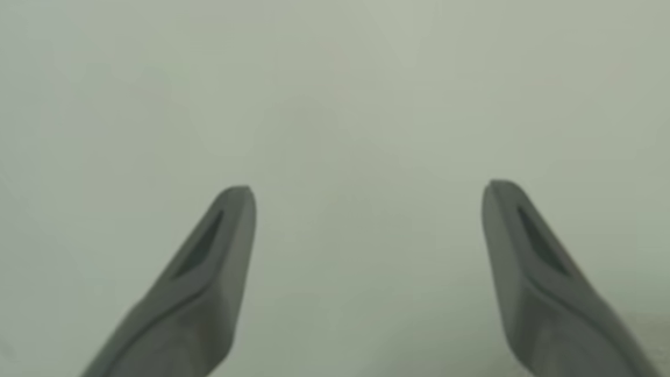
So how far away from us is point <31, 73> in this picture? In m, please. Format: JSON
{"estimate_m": 0.373}
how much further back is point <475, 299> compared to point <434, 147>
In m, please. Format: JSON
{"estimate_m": 0.055}
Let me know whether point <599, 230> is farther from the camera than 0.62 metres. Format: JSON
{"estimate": false}
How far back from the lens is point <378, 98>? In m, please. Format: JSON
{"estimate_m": 0.350}
